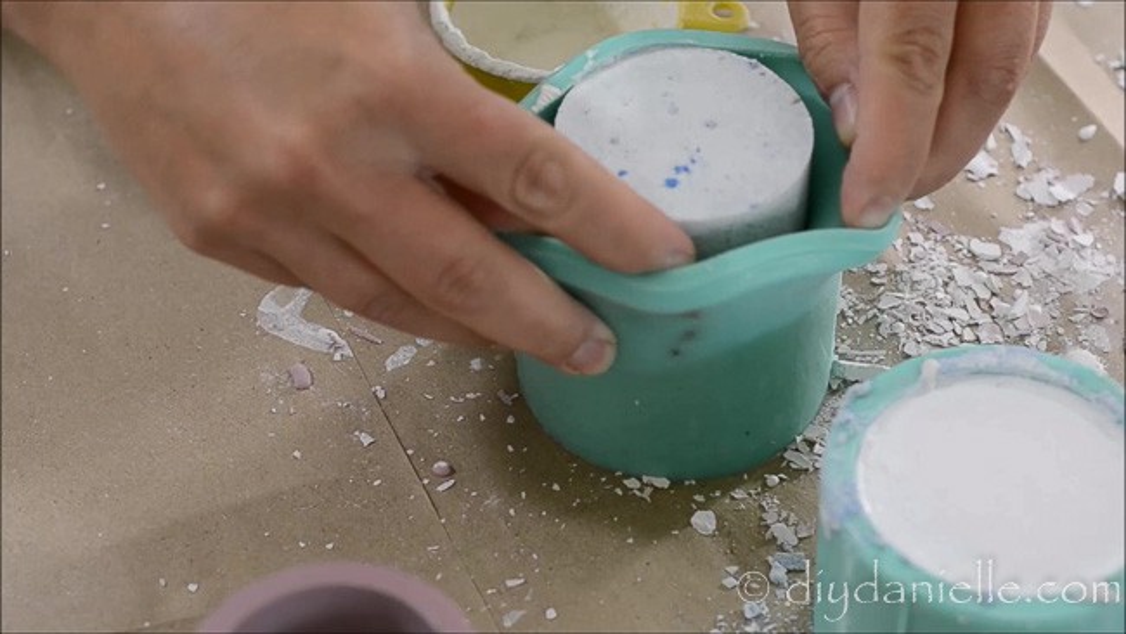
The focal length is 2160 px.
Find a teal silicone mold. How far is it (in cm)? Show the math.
Position in the image: (704, 316)
Edges: (655, 475), (787, 45)
Apparent size = sqrt((787 - 655)^2 + (475 - 45)^2) = 450 px
Actual size: about 11.5 cm
Depth = focal length * actual size / apparent size = 2160 * 11.5 / 450 = 55.2 cm
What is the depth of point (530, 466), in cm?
58.6
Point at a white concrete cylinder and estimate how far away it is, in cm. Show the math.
Position in the image: (698, 141)
Edges: (579, 82), (806, 191)
Apparent size = sqrt((806 - 579)^2 + (191 - 82)^2) = 252 px
Actual size: about 6.3 cm
Depth = focal length * actual size / apparent size = 2160 * 6.3 / 252 = 54.0 cm
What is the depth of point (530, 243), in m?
0.519
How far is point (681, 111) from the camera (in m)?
0.551
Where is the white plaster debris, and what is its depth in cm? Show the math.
Position in the image: (297, 324)
Edges: (262, 298), (350, 355)
Apparent size = sqrt((350 - 262)^2 + (355 - 298)^2) = 105 px
Actual size: about 3.0 cm
Depth = focal length * actual size / apparent size = 2160 * 3.0 / 105 = 61.7 cm
